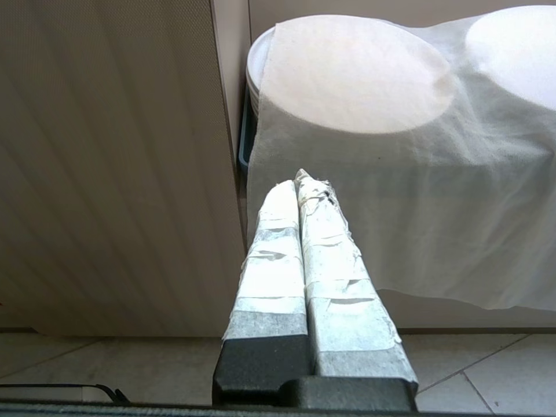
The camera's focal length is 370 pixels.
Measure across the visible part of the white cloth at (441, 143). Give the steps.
Actual span ≈ 38.7 cm
Edges: (441, 24), (441, 297)
Apparent span = 297 − 24 = 273 px
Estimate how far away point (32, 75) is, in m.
0.285
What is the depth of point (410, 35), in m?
0.484
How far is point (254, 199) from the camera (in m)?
0.402
